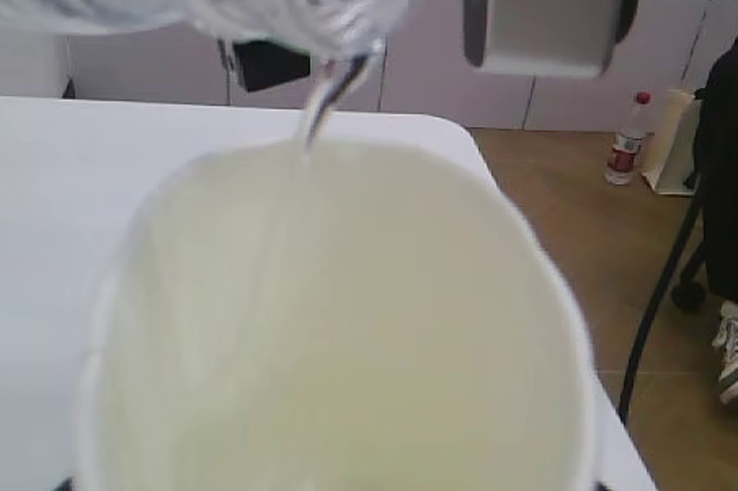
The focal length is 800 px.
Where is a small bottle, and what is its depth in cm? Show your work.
Pixel: (632, 131)
Edges: (615, 183), (644, 92)
Size in the image = sqrt((644 - 615)^2 + (183 - 92)^2) = 96 px
True size ≈ 25.9 cm
Depth = focal length * true size / size in the image = 800 * 25.9 / 96 = 215.8 cm
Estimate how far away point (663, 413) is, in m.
1.394
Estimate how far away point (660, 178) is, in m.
2.154
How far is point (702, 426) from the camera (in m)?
1.373
